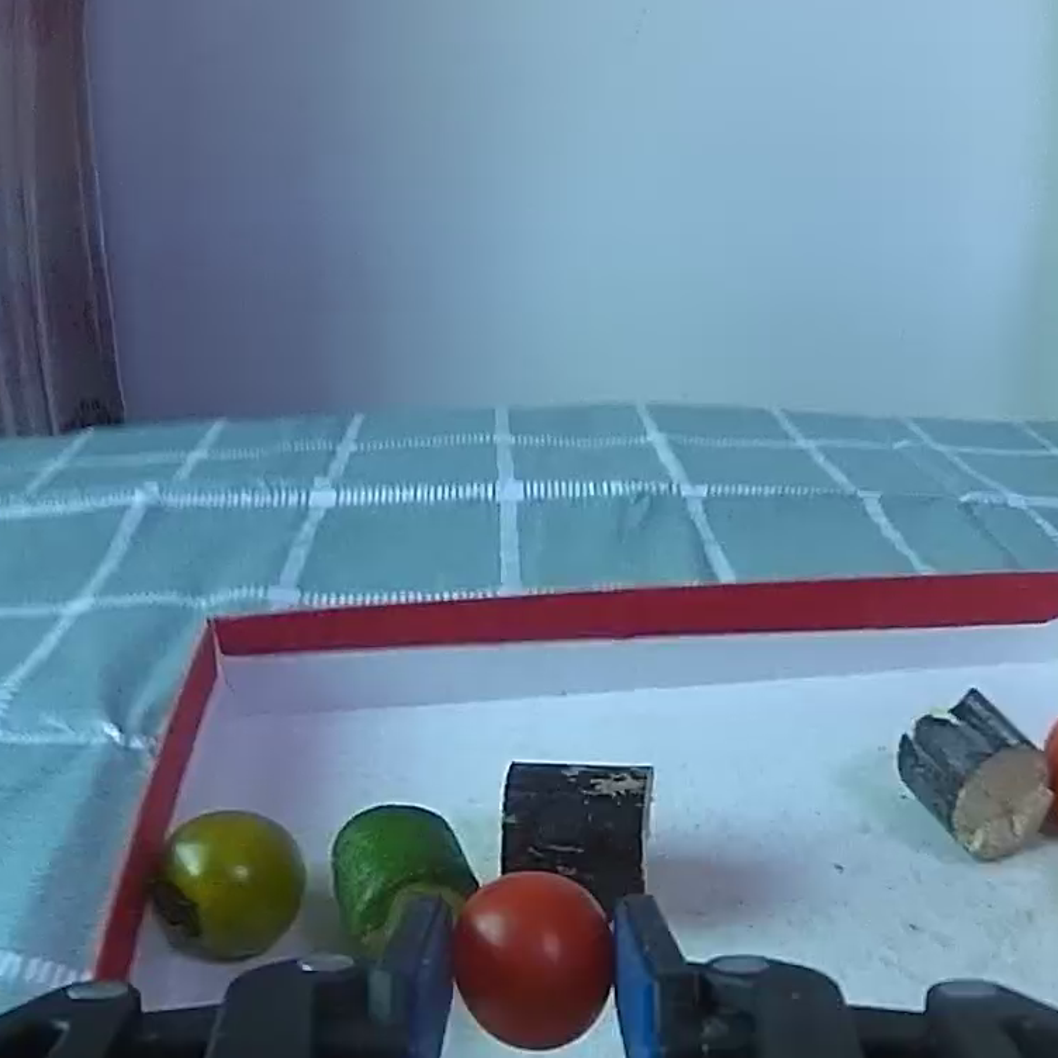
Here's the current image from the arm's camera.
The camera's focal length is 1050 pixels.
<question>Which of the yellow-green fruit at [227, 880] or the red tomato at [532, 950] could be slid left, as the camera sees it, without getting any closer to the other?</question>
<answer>the yellow-green fruit</answer>
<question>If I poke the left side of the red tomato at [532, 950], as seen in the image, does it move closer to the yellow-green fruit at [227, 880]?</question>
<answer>no</answer>
